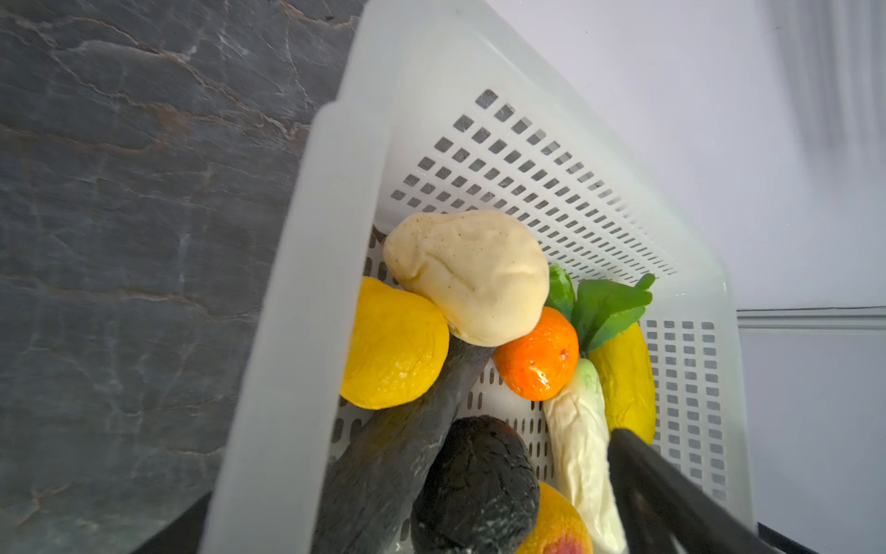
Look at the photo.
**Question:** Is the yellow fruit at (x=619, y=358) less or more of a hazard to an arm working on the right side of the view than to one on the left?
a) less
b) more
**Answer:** b

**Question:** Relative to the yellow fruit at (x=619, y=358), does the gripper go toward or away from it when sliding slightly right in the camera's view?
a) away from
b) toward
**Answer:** b

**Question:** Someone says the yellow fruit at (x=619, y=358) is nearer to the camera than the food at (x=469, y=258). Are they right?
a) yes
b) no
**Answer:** b

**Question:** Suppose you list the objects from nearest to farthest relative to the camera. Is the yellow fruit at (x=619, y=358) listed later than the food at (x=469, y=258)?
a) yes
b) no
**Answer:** a

